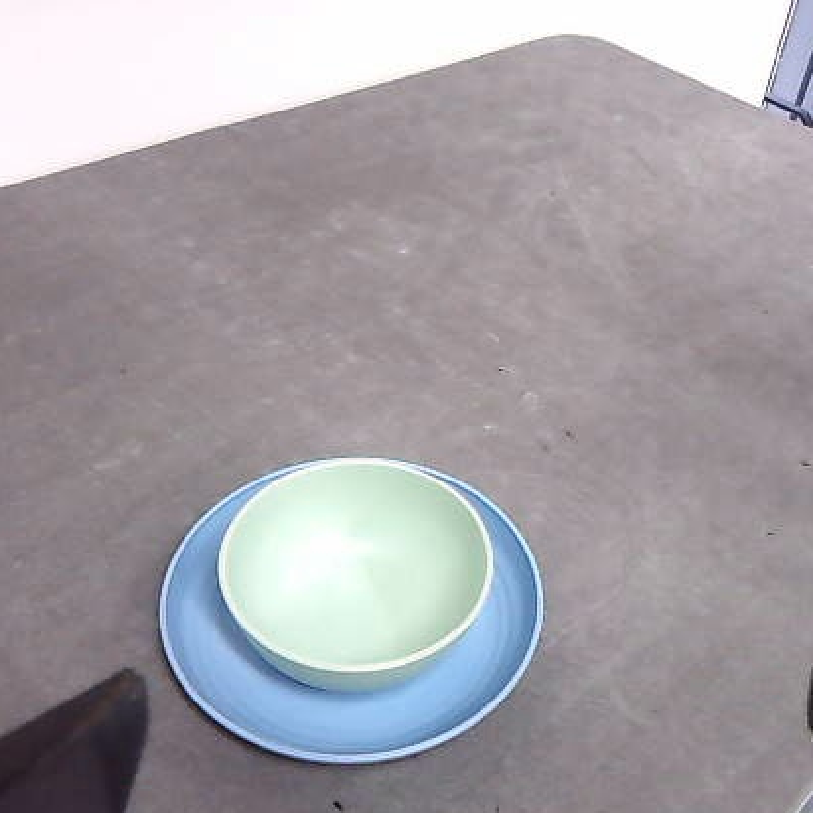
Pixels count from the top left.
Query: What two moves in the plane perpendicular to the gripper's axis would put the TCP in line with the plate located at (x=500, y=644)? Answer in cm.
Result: The gripper should go 0.8 cm right and 18.4 cm down.
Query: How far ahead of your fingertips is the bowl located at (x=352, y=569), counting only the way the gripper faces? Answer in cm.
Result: About 35.9 cm.
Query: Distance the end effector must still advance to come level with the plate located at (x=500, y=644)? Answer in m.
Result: Close to 0.315 m.
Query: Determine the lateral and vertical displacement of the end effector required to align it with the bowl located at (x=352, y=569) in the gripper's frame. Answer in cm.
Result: To center the bowl located at (x=352, y=569) on the tool axis, the gripper moves 7.6 cm left and 16.1 cm down.
